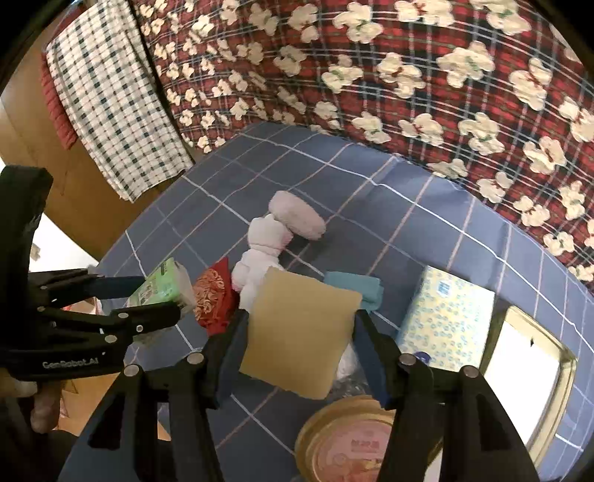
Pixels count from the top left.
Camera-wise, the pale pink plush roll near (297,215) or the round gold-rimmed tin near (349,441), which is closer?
round gold-rimmed tin
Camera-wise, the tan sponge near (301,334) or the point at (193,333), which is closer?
tan sponge near (301,334)
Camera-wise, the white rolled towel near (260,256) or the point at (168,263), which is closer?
point at (168,263)
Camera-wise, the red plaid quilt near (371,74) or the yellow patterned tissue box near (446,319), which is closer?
yellow patterned tissue box
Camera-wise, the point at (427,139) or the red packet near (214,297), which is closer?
red packet near (214,297)
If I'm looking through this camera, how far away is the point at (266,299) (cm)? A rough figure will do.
12
